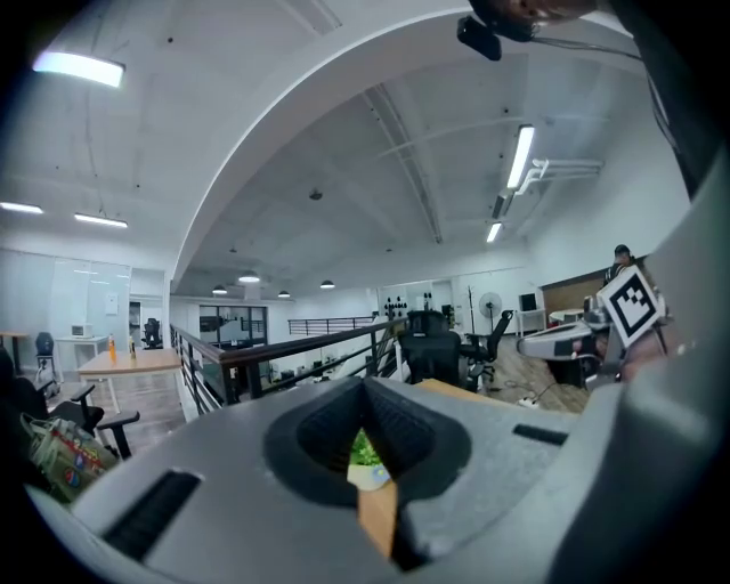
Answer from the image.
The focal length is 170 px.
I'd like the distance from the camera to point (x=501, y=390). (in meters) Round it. 1.71
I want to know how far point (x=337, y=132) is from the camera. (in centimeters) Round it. 181
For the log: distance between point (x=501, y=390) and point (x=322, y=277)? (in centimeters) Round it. 597
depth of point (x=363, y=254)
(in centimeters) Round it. 600
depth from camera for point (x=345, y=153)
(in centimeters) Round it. 218
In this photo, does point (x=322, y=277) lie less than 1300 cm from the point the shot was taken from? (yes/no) Yes
